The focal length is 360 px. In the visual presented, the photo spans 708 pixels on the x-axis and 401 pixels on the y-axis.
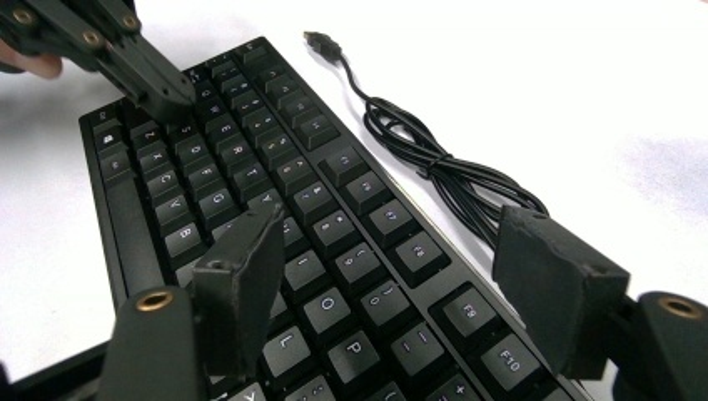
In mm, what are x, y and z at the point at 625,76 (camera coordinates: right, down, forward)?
(163, -75, 216)

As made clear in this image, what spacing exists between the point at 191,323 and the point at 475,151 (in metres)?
0.170

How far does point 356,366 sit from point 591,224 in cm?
12.3

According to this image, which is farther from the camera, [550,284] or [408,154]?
[408,154]

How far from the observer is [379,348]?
12.5 cm

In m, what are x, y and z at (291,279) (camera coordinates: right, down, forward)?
(-0.024, 0.030, 0.140)

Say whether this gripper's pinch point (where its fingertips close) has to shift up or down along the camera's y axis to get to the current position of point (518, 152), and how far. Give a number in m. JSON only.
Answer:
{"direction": "up", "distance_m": 0.032}

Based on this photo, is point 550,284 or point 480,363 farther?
point 480,363

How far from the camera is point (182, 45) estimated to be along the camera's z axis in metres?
0.289

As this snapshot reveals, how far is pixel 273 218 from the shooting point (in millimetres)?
89

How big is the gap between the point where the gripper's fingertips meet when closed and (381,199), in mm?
45

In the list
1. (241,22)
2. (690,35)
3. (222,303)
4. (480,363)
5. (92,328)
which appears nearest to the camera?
(222,303)

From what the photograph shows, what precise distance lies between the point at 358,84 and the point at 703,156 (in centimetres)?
18.8

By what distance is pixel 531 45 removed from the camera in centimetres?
24.2

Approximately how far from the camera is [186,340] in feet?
0.183

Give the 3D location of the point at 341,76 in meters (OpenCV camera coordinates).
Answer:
(-0.008, -0.084, 0.246)

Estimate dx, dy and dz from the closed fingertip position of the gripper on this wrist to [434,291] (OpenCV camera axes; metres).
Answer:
(0.021, 0.027, 0.020)

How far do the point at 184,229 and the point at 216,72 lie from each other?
115mm

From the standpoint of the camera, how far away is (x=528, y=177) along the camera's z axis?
181mm

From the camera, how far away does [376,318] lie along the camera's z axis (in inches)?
5.01

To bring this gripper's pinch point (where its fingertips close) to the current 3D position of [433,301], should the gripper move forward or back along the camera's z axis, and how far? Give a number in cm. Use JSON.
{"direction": "forward", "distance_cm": 1.8}

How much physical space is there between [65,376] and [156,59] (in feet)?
0.473

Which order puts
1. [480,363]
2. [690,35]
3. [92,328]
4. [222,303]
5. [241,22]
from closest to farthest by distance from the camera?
[222,303] → [480,363] → [92,328] → [690,35] → [241,22]

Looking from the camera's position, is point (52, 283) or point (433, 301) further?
point (52, 283)

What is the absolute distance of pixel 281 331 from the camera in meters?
0.130

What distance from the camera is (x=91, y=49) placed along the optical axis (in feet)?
0.531

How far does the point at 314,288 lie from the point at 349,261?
1.7cm
